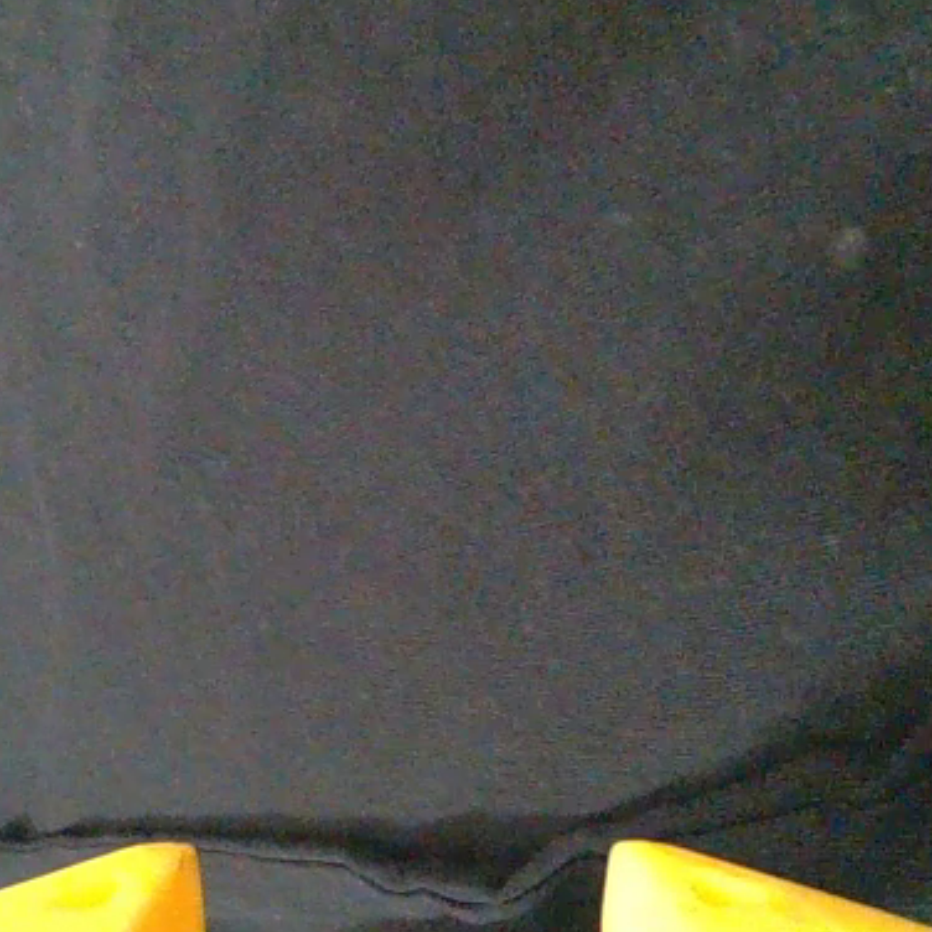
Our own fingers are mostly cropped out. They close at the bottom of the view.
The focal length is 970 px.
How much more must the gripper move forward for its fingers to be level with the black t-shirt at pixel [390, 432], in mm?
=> 77
